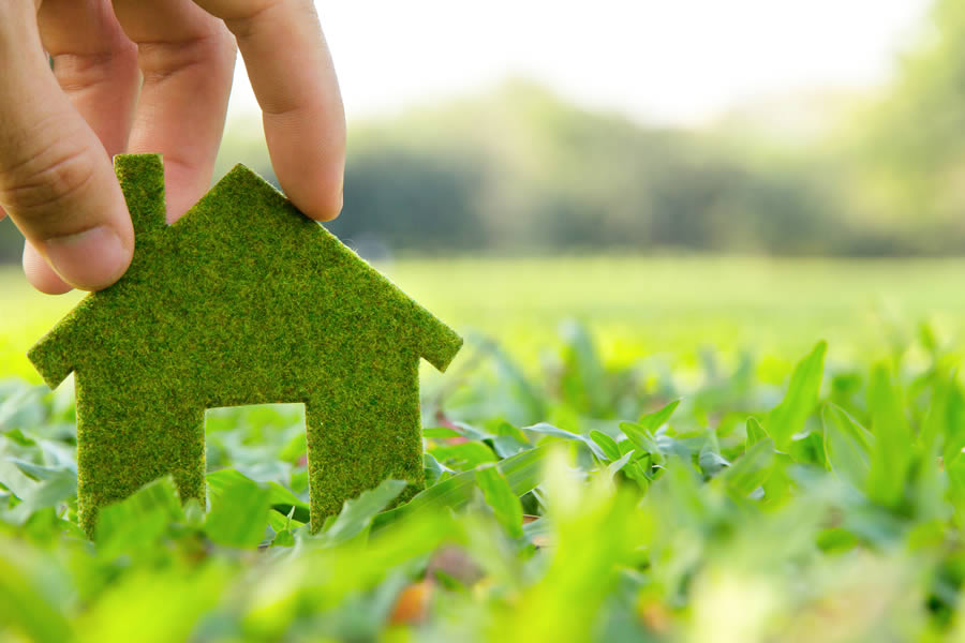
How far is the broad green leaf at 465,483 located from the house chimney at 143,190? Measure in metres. 0.075
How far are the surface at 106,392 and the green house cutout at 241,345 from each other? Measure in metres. 0.023
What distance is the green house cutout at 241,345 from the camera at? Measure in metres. 0.185
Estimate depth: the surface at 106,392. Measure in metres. 0.182
